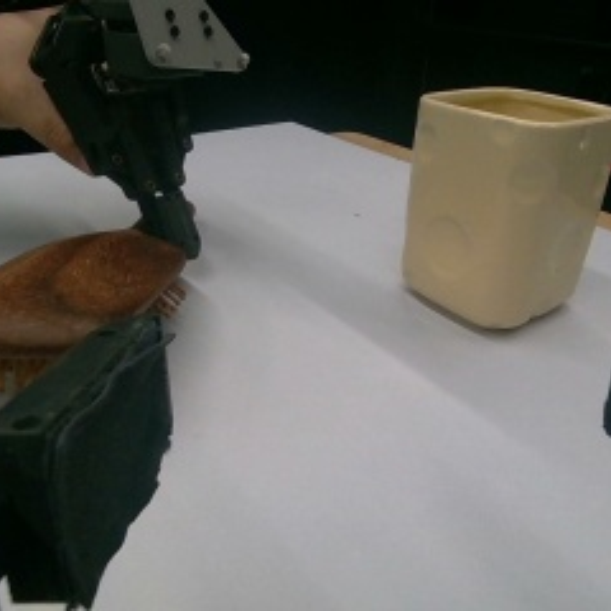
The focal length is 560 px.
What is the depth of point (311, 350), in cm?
27.5
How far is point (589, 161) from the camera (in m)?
0.259
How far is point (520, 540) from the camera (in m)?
0.184
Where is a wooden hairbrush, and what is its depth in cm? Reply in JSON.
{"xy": [92, 278], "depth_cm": 24.5}
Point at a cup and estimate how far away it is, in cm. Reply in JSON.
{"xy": [515, 146], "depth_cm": 24.0}
